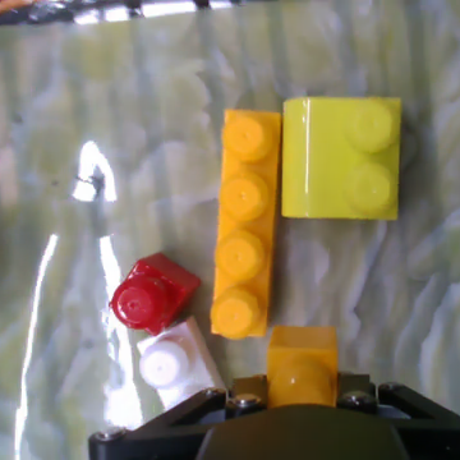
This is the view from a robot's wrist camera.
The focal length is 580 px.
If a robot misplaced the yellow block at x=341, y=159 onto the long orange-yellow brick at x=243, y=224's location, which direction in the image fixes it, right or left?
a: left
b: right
b: right
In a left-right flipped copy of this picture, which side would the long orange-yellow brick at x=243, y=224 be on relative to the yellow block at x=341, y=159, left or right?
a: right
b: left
a: right
